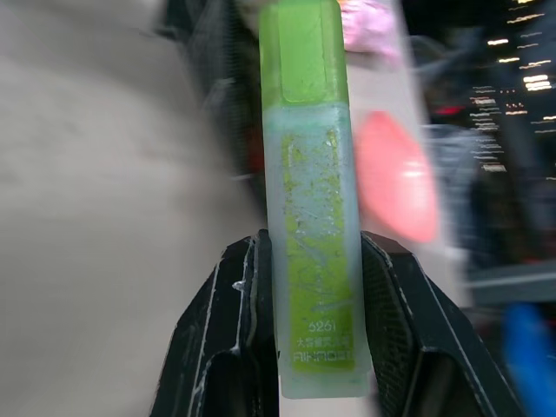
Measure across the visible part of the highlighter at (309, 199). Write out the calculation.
Physical size ≈ 2.3 cm
Endpoints: (267, 203), (356, 195)
Size in pixels = sqrt((356 - 267)^2 + (203 - 195)^2) = 89 px
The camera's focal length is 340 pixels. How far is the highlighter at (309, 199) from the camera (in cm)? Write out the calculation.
Depth = focal length * physical size / size in pixels = 340 * 2.3 / 89 = 8.8 cm
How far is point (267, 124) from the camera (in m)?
0.094
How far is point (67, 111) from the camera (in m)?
0.193
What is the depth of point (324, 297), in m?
0.084
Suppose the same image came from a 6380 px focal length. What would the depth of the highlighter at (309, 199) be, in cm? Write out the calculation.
Depth = focal length * physical size / size in pixels = 6380 * 2.3 / 89 = 164.9 cm
